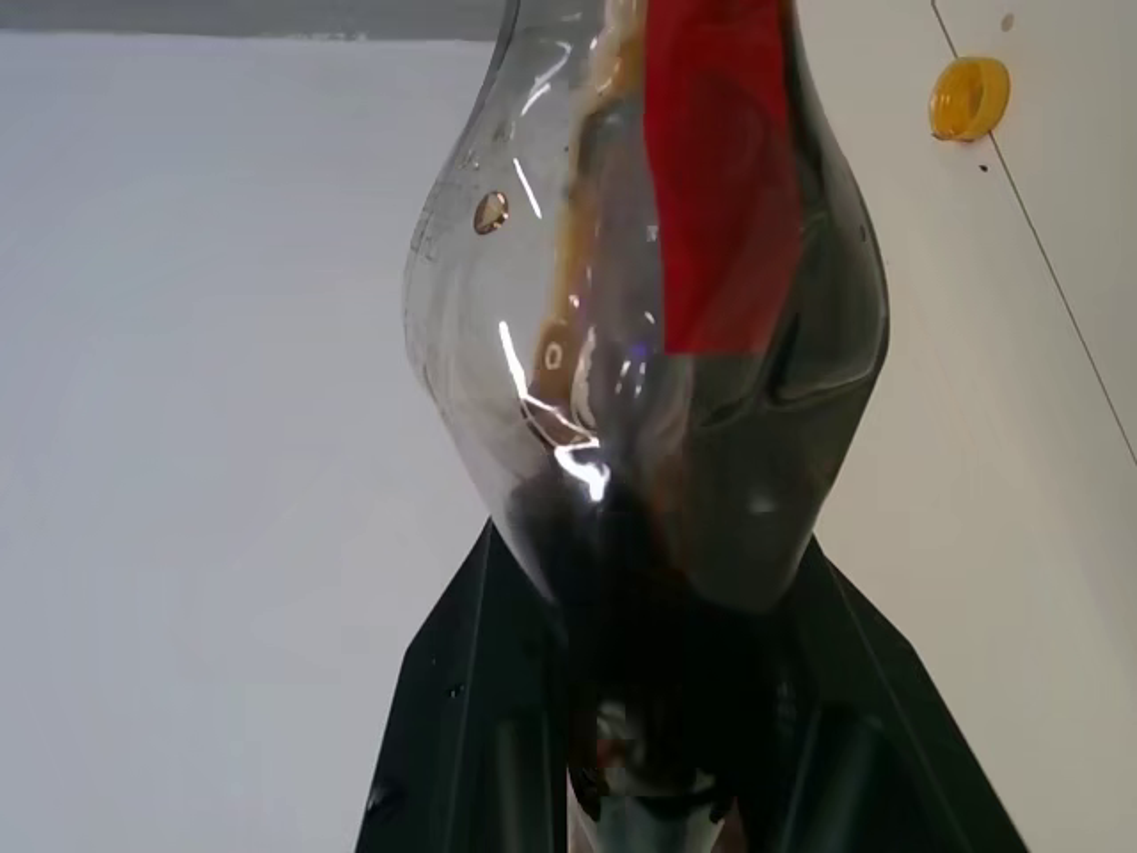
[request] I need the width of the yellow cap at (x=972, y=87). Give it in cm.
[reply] 3.2cm
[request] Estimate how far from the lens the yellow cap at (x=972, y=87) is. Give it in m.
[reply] 0.277m
